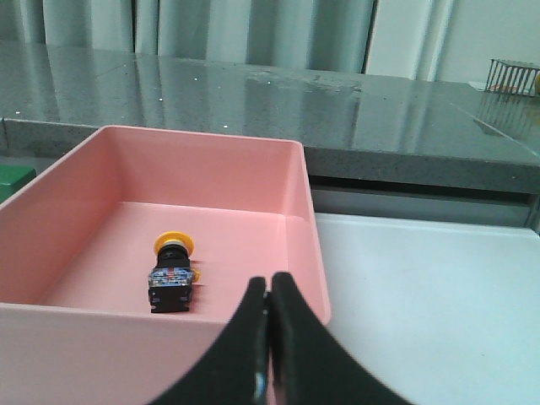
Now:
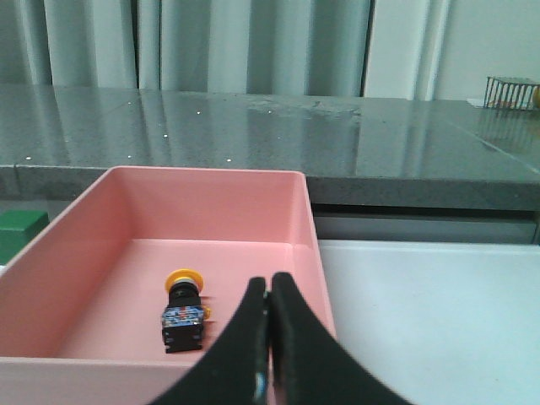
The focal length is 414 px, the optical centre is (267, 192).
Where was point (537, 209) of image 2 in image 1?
[533, 192]
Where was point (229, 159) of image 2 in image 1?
[225, 126]
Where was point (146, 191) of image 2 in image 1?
[138, 153]
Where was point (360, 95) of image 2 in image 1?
[362, 72]
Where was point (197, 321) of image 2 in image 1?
[185, 283]
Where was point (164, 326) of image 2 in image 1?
[151, 285]
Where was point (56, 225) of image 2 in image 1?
[41, 180]
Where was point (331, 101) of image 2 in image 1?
[331, 76]
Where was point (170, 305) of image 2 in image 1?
[159, 266]
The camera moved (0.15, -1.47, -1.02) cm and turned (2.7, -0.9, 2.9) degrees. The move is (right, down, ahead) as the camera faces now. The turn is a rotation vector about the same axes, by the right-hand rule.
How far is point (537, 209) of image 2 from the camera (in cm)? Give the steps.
Match in image 1: (533, 192)
Lens distortion: small
Without the rotation = (533, 192) rotated by (-2.7, 0.9, -2.9) degrees = (543, 198)
Shift in y = 198 − 209 = -11 px
Pixels from centre = 198 − 192 = 6 px
Depth = (focal length × move down − pixels from centre × move ahead) ÷ shift = (414 × (-1.47) − 6 × (-1.02)) ÷ (-11) = (-608.58 − (-6.12)) ÷ (-11) = -602.46 ÷ (-11) = 54.8 cm
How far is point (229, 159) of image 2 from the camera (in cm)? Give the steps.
Match in image 1: (225, 126)
Lens distortion: small
Without the rotation = (225, 126) rotated by (-2.7, 0.9, -2.9) degrees = (229, 148)
Shift in y = 148 − 159 = -11 px
Pixels from centre = 148 − 192 = -44 px
Depth = (focal length × move down − pixels from centre × move ahead) ÷ shift = (414 × (-1.47) − (-44) × (-1.02)) ÷ (-11) = (-608.58 − 44.88) ÷ (-11) = -653.46 ÷ (-11) = 59.4 cm
